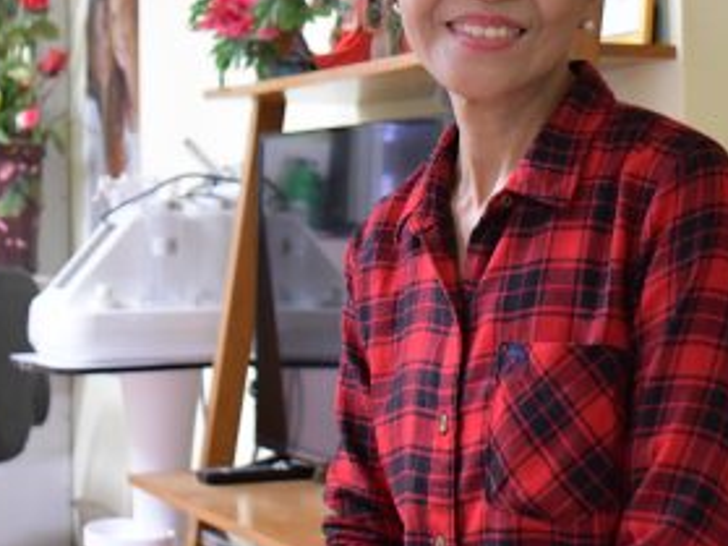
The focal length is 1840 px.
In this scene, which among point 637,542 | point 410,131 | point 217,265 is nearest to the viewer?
point 637,542

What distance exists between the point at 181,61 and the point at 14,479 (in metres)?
1.63

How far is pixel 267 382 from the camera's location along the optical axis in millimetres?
3272

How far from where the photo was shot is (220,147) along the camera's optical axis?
4.23m

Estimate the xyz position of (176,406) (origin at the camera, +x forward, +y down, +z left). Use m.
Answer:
(3.79, 0.27, 0.38)

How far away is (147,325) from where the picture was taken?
12.0ft

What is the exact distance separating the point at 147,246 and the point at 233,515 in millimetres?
928

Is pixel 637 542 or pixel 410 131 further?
pixel 410 131

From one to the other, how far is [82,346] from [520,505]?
2.41m

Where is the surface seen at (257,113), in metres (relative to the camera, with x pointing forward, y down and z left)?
(3.31, -0.29, 0.19)

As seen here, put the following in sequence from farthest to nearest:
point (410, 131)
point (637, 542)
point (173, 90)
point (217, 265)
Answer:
point (173, 90) → point (217, 265) → point (410, 131) → point (637, 542)

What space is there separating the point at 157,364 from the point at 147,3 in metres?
1.42

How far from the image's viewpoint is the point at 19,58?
5.40 meters

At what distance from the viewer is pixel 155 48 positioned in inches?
186

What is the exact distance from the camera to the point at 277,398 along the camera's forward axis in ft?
10.6

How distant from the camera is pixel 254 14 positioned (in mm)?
3175

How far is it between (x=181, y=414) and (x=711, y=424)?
2.66 m

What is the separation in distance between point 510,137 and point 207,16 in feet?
6.30

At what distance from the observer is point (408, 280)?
1.43m

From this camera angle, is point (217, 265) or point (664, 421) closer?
point (664, 421)

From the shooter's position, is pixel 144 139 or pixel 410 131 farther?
pixel 144 139

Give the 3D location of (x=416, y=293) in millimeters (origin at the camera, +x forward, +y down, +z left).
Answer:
(1411, 16, -40)

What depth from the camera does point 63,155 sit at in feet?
18.3
